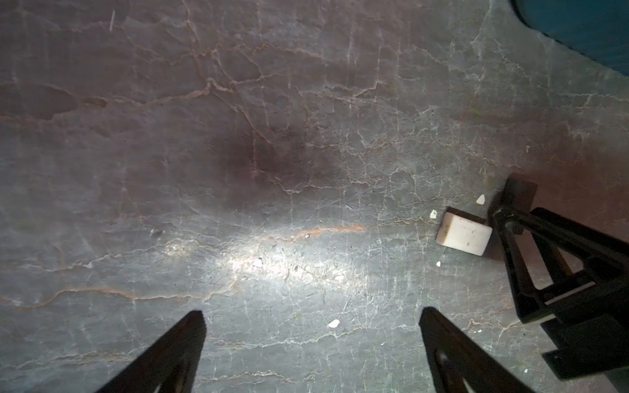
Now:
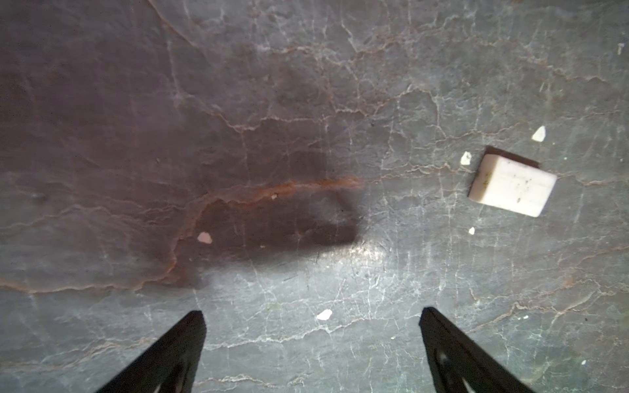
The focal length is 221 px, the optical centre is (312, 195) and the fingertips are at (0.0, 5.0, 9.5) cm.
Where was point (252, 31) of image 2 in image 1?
[304, 135]
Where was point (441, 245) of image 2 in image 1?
[417, 273]
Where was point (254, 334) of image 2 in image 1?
[282, 337]
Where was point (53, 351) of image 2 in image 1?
[138, 345]
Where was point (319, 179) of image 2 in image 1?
[337, 225]
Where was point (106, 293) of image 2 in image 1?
[184, 301]
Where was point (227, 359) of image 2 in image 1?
[261, 357]
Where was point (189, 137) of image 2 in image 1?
[258, 196]
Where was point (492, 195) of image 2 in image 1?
[450, 240]
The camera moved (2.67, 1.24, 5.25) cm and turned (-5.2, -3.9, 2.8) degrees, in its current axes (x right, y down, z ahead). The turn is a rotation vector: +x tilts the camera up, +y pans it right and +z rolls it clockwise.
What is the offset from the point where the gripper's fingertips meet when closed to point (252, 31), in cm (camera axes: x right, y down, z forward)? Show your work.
In image 1: (304, 135)
Lens distortion: small
With the camera's turn undone = (304, 135) rotated by (5.2, 3.9, -2.8) degrees = (316, 113)
Parallax in y = 113 − 31 = 82 px
Pixels from centre = 113 − 195 = -82 px
Depth = (focal length × move down − pixels from centre × move ahead) / parallax = (221 × 1.24 − (-82) × 5.25) / 82 = (274.04 − (-430.5)) / 82 = 704.54 / 82 = 8.6 cm
Right of the camera ≈ -2.3 cm
Down from the camera ≈ -6.0 cm
From the fingertips = (right, down, depth) − fingertips = (-2.3, -6.0, 8.6) − (0.0, 5.0, 9.5) = (-2.3, -11.0, -0.9) cm
Is that point where the fingertips would close? no
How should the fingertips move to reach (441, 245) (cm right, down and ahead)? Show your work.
In image 1: (417, 273)
Lens distortion: small
With the camera's turn undone = (417, 273) rotated by (5.2, 3.9, -2.8) degrees = (436, 248)
Parallax in x = 436 − 441 = -5 px, too small to triangulate
Depth by eye ≈ 13.4 cm
Right of the camera ≈ 7.9 cm
Down from the camera ≈ 2.8 cm
From the fingertips = (right, down, depth) − fingertips = (7.9, 2.8, 13.4) − (0.0, 5.0, 9.5) = (7.9, -2.2, 3.9) cm
Is that point where the fingertips would close? no
